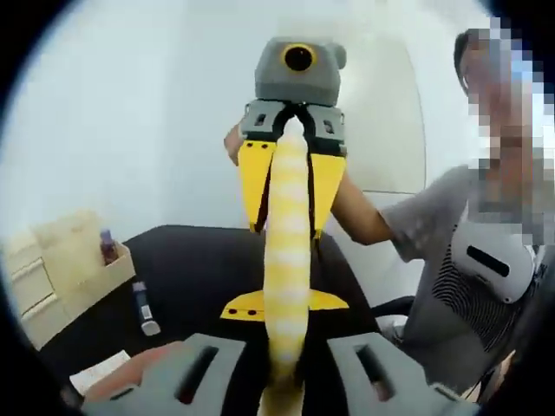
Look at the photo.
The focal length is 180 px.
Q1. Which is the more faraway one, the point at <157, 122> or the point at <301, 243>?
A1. point at <157, 122>

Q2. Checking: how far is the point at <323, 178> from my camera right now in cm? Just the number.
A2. 9.7

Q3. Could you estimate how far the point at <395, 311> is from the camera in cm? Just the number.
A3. 45.7

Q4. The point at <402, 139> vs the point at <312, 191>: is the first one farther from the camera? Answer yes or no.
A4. yes

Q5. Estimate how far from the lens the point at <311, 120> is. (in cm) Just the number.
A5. 13.5

